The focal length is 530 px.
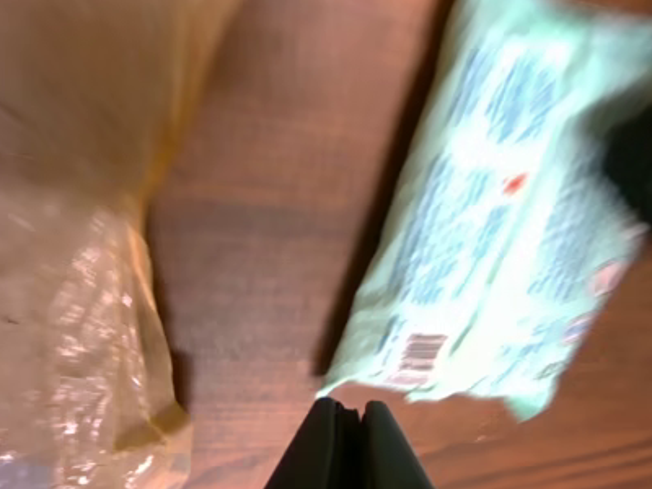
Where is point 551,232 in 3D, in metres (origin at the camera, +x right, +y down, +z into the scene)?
(0.071, -0.004, 0.162)

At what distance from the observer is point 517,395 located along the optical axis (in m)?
0.190

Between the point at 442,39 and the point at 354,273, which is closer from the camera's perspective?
the point at 442,39

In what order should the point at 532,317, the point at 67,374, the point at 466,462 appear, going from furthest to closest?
the point at 466,462 → the point at 532,317 → the point at 67,374

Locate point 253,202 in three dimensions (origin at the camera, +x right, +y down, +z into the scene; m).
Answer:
(-0.019, -0.011, 0.144)

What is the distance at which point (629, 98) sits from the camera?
0.149 meters

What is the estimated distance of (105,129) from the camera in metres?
0.128

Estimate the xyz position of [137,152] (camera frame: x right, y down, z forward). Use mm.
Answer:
(-46, -23, 132)

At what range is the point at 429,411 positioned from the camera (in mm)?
187

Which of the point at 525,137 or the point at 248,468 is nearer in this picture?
the point at 525,137

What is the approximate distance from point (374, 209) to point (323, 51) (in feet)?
0.148

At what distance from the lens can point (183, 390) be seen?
165 millimetres

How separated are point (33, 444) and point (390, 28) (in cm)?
12.9

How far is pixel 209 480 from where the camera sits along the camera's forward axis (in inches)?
7.19

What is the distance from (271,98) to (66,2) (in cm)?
4.9

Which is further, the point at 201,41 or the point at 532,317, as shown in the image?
the point at 532,317

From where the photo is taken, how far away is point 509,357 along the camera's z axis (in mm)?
179

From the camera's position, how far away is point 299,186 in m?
0.144

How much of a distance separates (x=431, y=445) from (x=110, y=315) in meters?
0.130

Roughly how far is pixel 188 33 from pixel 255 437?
12.6 centimetres

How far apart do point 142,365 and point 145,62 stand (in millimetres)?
72

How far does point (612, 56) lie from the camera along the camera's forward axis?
143 mm

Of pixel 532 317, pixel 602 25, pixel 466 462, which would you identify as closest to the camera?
pixel 602 25
